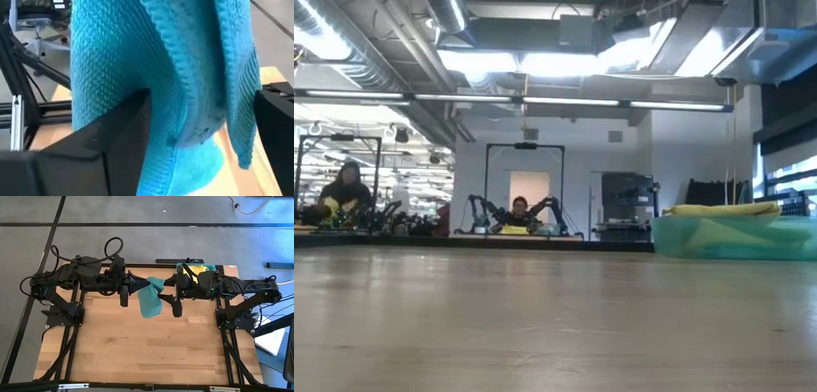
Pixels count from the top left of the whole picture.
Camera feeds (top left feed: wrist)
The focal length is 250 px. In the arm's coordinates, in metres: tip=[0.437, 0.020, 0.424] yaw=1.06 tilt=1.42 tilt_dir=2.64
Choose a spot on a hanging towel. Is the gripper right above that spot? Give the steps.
Hanging towel: pixel (167, 39)
Going straight down, the gripper lands at: (205, 104)
Error right in the image ≈ -0.014 m
Error up in the image ≈ -0.009 m (as if seen from straight overhead; perspective puts the point's pixel above the landing spot)
Image right, in the arm's axes = (cos(yaw), sin(yaw)) = (cos(1.06), sin(1.06)) = (0.489, 0.872)
Image up, in the arm's axes = (-sin(yaw), cos(yaw)) = (-0.872, 0.489)
Move = error right · image right + error up · image up = -0.014 · (0.489, 0.872) + (-0.009) · (-0.872, 0.489) = (0.001, -0.017) m
Goal = tip + move = (0.437, 0.020) + (0.001, -0.017) = (0.438, 0.003) m
Length of the move = √(0.001² + (-0.017)²) = 0.017 m
Lined up (within 0.02 m)? 0.017 < 0.02, so yes
